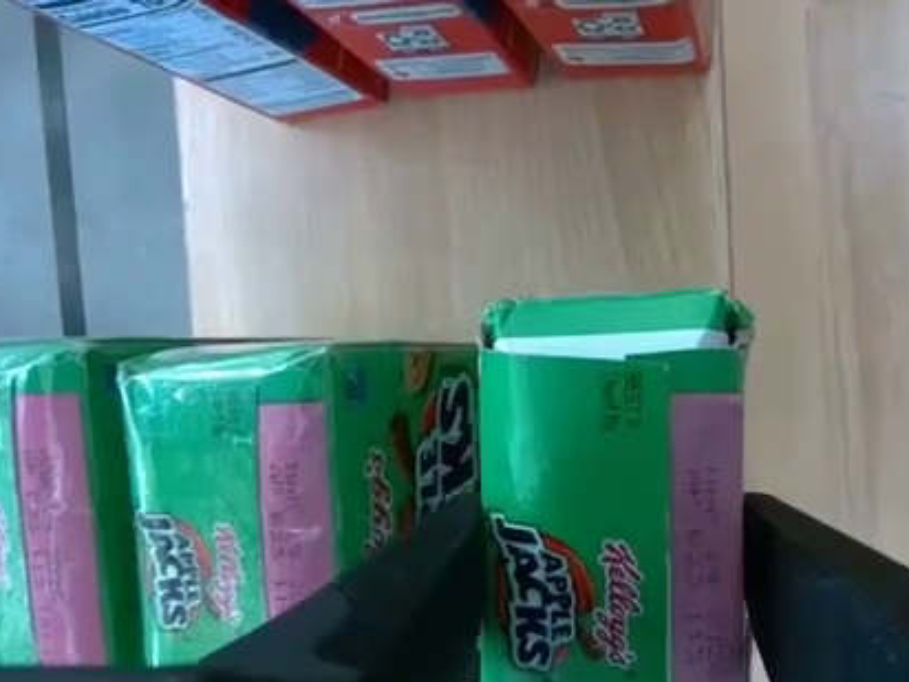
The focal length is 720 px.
the green box located at (x=29, y=438) side relative to gripper (left/right): Left
the printed cardboard red box located at (x=246, y=47) side relative to gripper (left/right): Left
Camera frame vertical offset sign from the gripper axis for the printed cardboard red box located at (x=246, y=47): Up
